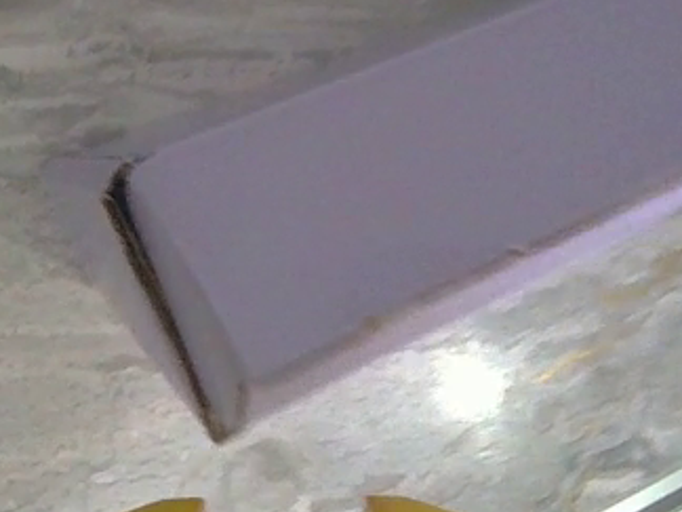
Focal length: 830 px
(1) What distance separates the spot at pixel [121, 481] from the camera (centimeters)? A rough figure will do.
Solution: 26 cm
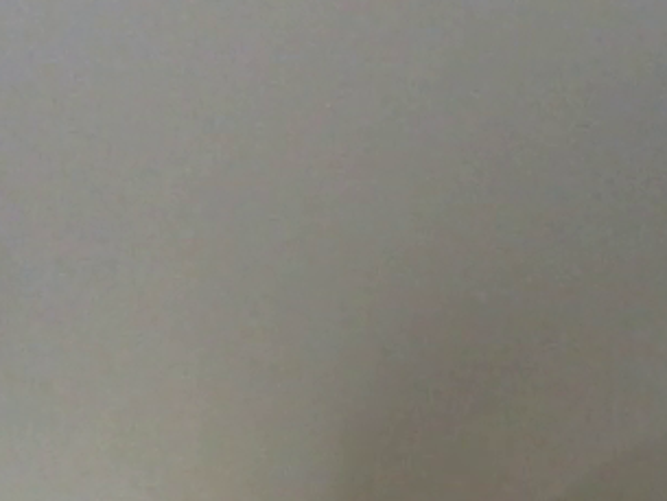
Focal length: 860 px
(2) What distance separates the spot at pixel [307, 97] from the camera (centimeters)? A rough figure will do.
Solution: 12 cm
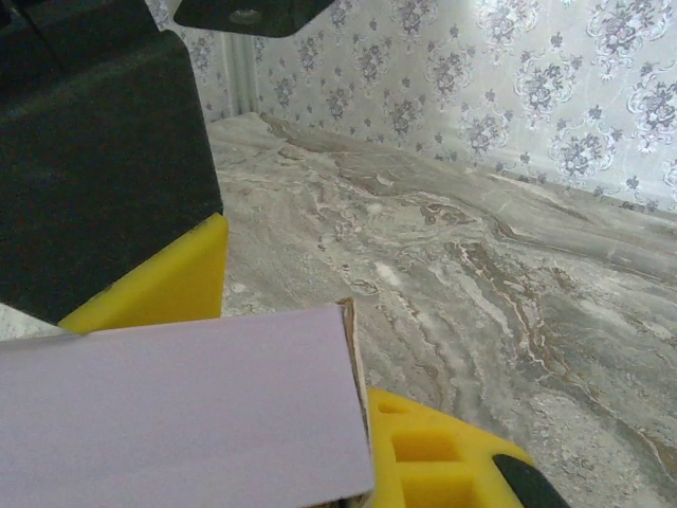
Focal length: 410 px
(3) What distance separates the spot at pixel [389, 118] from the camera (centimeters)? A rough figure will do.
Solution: 59 cm
